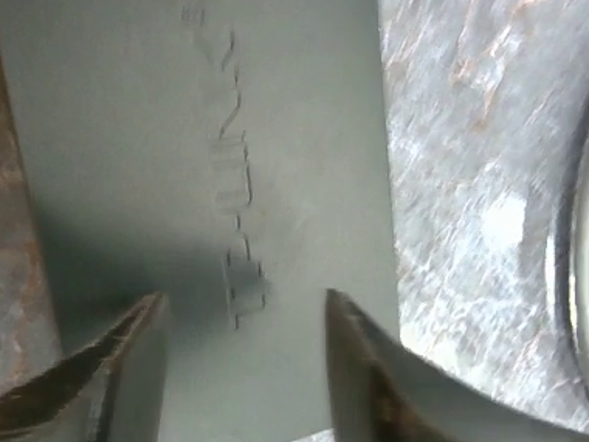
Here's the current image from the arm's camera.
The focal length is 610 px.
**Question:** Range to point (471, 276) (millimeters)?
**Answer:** 235mm.

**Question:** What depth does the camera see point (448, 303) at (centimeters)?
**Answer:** 23.3cm.

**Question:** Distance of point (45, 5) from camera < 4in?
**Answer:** No.

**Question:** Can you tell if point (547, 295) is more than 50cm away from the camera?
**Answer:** No.

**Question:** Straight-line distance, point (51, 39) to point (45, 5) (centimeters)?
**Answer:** 0.7cm.

